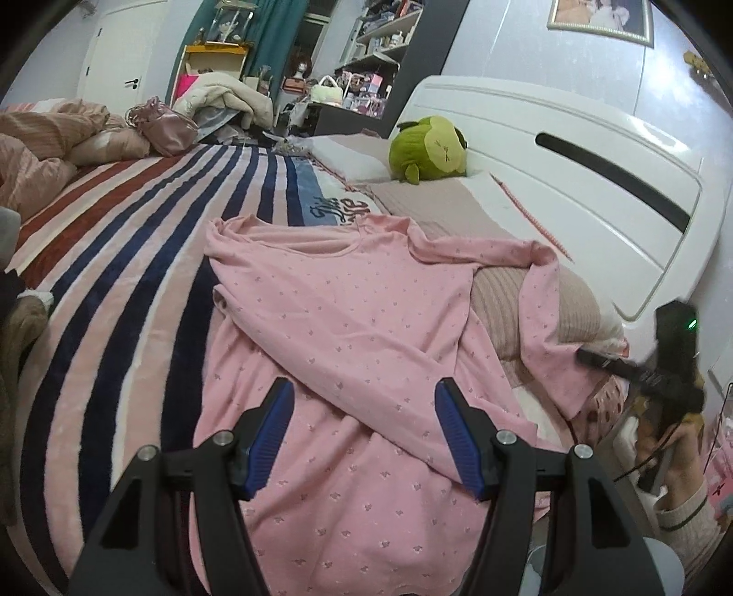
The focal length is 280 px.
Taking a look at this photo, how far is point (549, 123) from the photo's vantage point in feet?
1.915

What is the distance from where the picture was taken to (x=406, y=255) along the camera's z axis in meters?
0.439

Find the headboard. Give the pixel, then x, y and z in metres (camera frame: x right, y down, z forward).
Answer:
[572,151], at (0.587, -0.447, 0.541)

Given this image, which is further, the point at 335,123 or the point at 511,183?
the point at 335,123

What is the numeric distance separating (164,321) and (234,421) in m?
0.136

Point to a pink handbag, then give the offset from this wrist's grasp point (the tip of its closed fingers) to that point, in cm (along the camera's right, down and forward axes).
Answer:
[160, 128], offset (-67.3, -62.7, 45.7)

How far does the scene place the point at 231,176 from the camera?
64.1 cm

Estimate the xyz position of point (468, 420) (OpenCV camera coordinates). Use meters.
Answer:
(0.034, 0.037, 0.085)

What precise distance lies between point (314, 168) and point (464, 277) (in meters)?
0.805

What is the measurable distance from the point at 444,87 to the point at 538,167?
72.0 centimetres

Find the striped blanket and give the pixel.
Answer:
(114, 256)

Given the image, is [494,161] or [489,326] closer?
[489,326]

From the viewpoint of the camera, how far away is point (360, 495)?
0.152 m

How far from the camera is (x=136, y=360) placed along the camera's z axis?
17.9cm

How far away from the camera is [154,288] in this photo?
25.2 centimetres

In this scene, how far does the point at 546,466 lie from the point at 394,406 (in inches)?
5.65

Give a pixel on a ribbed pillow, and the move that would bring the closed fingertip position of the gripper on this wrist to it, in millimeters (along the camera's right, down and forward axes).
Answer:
[499,293], offset (179, -56, 217)

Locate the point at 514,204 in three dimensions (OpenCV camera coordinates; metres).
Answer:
(0.432, -0.305, 0.697)

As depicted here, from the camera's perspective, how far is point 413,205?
23.45 inches

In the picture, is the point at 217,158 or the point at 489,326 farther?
the point at 217,158

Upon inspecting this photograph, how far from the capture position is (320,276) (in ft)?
1.158
